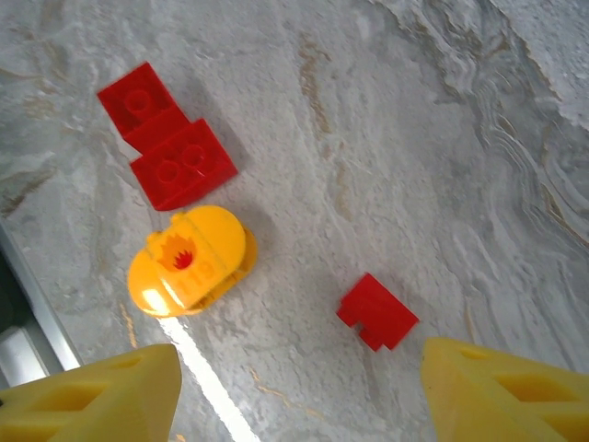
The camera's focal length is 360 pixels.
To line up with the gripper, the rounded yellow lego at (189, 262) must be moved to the right in this image.
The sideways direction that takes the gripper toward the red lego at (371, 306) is right.
